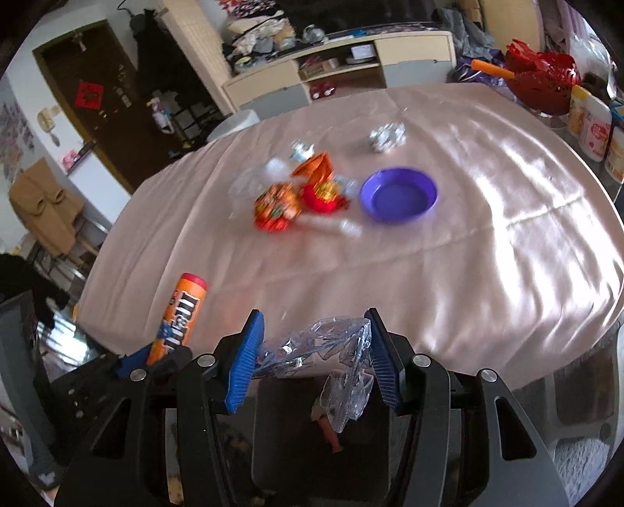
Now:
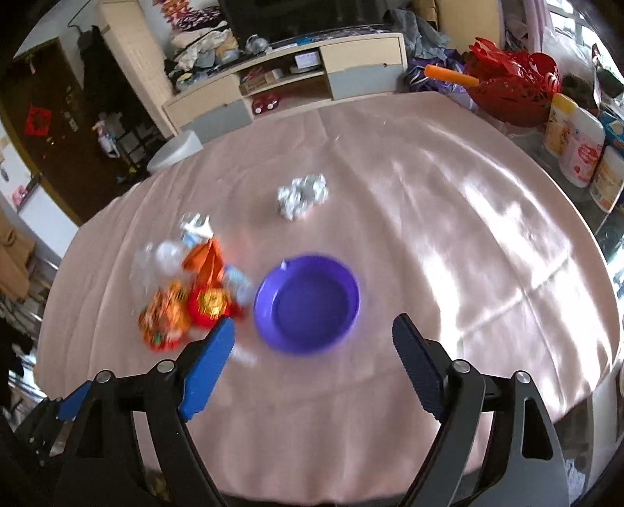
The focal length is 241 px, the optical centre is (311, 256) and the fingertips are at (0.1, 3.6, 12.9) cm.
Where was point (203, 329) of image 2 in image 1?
[312, 215]
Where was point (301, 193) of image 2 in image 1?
[389, 133]
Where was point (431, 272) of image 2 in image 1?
[482, 186]
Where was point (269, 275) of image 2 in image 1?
[370, 177]
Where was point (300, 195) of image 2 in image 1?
[388, 134]
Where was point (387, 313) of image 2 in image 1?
[455, 206]
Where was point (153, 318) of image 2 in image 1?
[273, 198]
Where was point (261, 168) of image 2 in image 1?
[344, 125]
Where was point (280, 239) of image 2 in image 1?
[371, 163]
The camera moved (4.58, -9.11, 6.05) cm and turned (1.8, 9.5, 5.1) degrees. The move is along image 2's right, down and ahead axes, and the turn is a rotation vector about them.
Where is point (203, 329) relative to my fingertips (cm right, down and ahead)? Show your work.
In image 1: (312, 215)
Lens distortion: too large to triangulate
Depth ≈ 17.6 cm
Right of the camera ≈ -8.8 cm
Down from the camera ≈ 6.0 cm
Offset = (right, down, depth) - fingertips = (-8.8, 6.0, 17.6) - (0.1, 3.6, 12.9) = (-8.9, 2.4, 4.7) cm
Would the fingertips close on that exact spot? no
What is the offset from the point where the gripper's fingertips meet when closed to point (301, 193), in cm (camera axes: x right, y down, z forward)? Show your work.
In image 1: (389, 133)
Lens distortion: too large to triangulate
Depth ≈ 22.0 cm
Right of the camera = (x - centre x) × depth / focal length = (301 - 311) × 22.0 / 241 = -0.9 cm
Down from the camera = (y - centre y) × depth / focal length = (193 - 256) × 22.0 / 241 = -5.8 cm
Offset = (right, down, depth) - fingertips = (-0.9, -5.8, 22.0) - (0.1, 3.6, 12.9) = (-1.0, -9.4, 9.1) cm
Would the fingertips close on that exact spot? no
